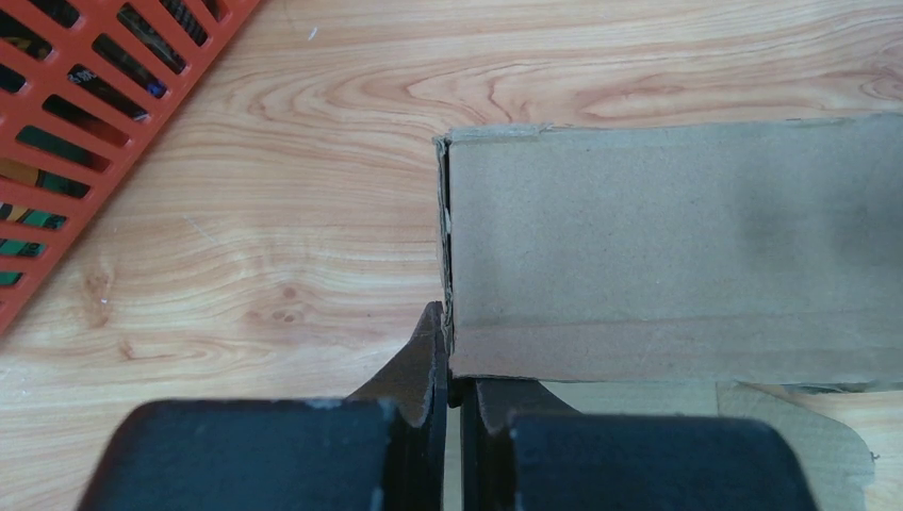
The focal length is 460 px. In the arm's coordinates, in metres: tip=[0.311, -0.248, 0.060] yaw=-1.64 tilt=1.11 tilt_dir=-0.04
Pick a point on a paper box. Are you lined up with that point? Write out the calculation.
Paper box: at (666, 252)
Spot straight below the gripper: (455, 313)
Offset right in the picture ≈ 0.048 m
Offset up in the picture ≈ 0.007 m
Picture right, in the arm's axes = (cos(yaw), sin(yaw)) = (cos(-1.64), sin(-1.64)) = (-0.069, -0.998)
Picture up, in the arm's axes = (-sin(yaw), cos(yaw)) = (0.998, -0.069)
Move = offset right * picture right + offset up * picture up = 0.048 * (-0.069, -0.998) + 0.007 * (0.998, -0.069) = (0.004, -0.048) m
New position = tip + move = (0.311, -0.248) + (0.004, -0.048) = (0.315, -0.296) m
Length of the move = sqrt(0.004^2 + (-0.048)^2) = 0.048 m
Lined up (within 0.02 m)? 0.048 >= 0.02, so no
